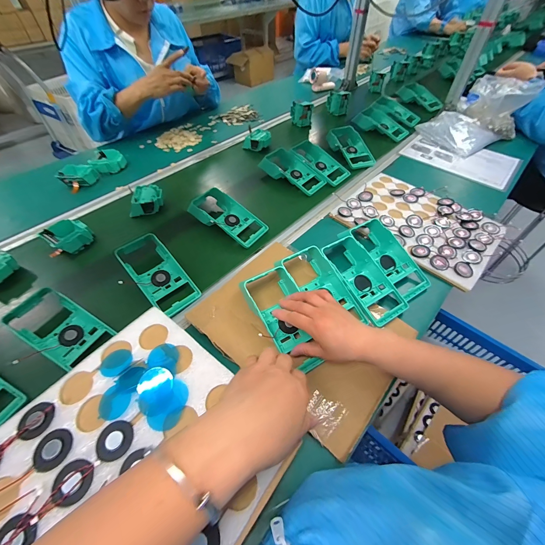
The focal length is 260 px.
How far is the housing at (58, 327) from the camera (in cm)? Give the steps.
Edge pixels: (1, 319), (116, 332)
Physical size ≈ 18.8 cm
Size in pixels = √((116 − 1)² + (332 − 319)²) = 116 px
Depth = focal length × physical size / size in pixels = 260 × 18.8 / 116 = 42.1 cm
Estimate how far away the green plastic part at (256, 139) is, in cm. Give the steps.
Edge pixels: (243, 141), (271, 141)
Physical size ≈ 9.1 cm
Size in pixels = 271 − 243 = 28 px
Depth = focal length × physical size / size in pixels = 260 × 9.1 / 28 = 84.5 cm
